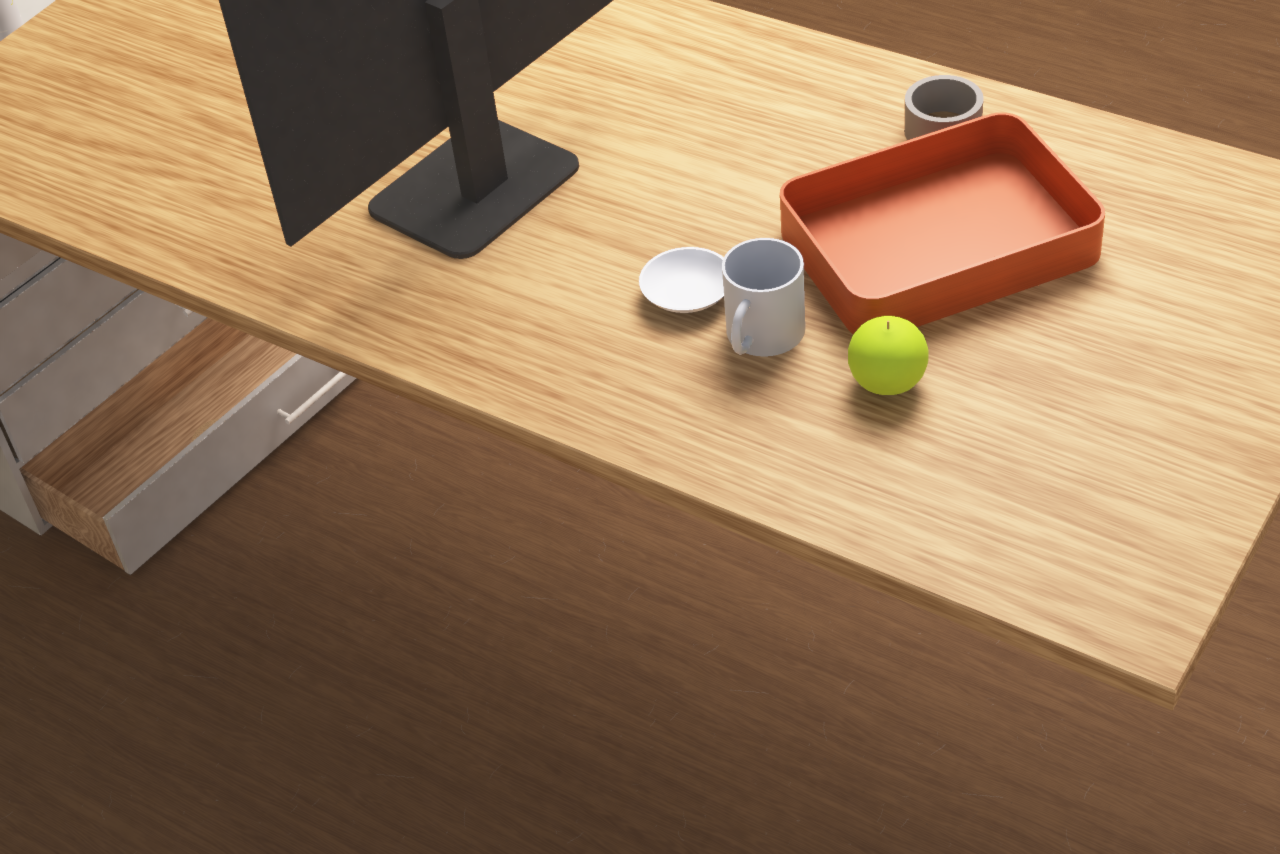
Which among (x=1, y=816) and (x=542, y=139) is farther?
(x=1, y=816)

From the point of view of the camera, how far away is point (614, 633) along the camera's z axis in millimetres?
2997

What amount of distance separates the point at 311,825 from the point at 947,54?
204.0cm

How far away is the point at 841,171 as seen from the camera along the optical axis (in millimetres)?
2255

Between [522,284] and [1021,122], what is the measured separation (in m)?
0.60

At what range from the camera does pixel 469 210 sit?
232.5 cm

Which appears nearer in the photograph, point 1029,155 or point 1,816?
point 1029,155

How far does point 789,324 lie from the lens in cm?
210.4

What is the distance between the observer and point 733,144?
238.6 centimetres

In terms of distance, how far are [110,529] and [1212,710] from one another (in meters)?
1.67

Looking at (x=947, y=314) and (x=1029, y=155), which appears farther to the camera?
(x=1029, y=155)

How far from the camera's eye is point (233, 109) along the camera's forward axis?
2522 mm

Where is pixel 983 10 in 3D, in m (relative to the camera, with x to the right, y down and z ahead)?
(0.699, -0.847, 4.041)

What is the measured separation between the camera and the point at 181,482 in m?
3.15

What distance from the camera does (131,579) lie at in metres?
3.15

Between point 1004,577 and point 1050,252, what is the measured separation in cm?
42.7

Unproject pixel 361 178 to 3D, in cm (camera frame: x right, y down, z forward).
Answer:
(-30.7, -27.4, 219.2)
